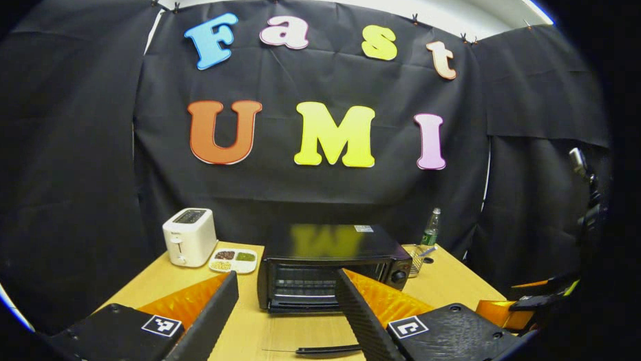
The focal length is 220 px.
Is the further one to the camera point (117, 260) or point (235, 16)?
point (235, 16)

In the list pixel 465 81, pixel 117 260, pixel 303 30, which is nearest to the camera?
pixel 117 260

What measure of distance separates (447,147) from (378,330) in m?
1.03

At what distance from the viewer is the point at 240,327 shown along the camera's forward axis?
1.126ft

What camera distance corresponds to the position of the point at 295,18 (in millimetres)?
751

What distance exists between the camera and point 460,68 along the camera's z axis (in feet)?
2.82

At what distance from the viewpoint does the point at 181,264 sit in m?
0.50

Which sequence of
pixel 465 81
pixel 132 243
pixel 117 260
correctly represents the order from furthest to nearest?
pixel 465 81 → pixel 132 243 → pixel 117 260

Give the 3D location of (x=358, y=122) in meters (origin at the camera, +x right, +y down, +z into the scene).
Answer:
(0.157, -0.265, 0.852)

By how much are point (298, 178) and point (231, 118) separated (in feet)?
1.21

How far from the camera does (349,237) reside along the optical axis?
510mm

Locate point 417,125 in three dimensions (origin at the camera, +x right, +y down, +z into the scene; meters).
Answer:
(0.433, -0.273, 0.878)

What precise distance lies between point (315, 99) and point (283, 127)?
0.18 m

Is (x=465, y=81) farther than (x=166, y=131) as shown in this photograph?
Yes

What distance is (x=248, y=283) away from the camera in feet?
1.68

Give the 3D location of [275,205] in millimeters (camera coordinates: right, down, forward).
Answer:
(-169, 109, 817)

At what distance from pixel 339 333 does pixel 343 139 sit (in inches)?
29.13

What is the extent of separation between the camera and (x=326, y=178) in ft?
2.79

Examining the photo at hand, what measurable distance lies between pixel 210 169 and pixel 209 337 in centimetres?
79.1

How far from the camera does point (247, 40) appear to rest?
72.7 cm

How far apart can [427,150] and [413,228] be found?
0.39 meters

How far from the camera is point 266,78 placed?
775 millimetres

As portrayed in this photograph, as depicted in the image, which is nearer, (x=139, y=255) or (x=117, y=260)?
(x=117, y=260)
